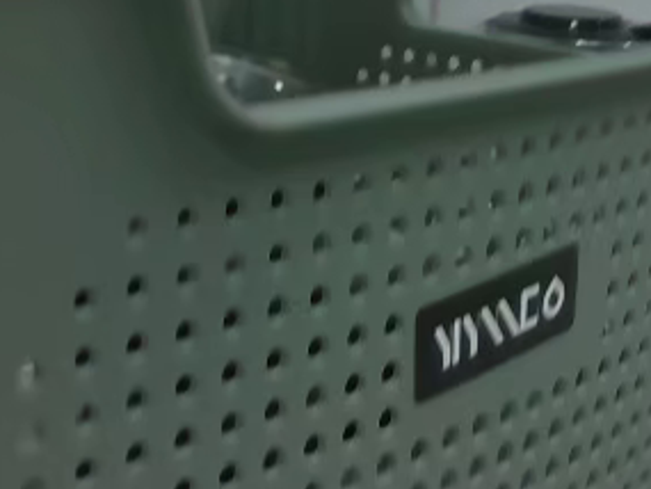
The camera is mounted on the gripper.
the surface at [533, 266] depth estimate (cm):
31
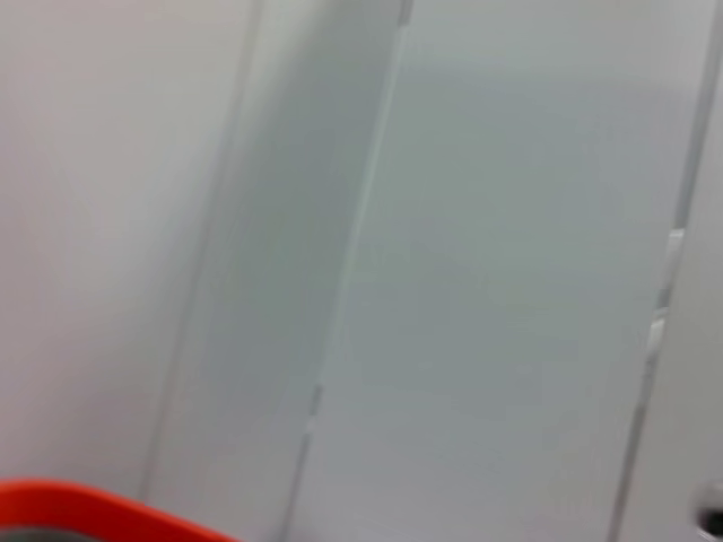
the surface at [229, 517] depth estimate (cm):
74
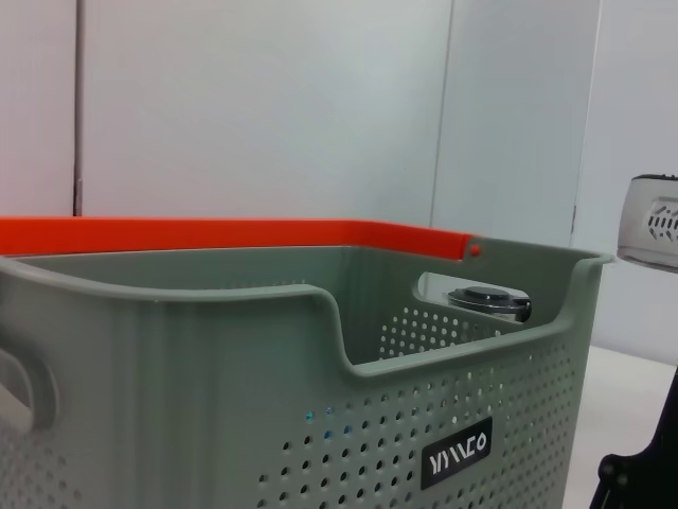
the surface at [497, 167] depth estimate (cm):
83
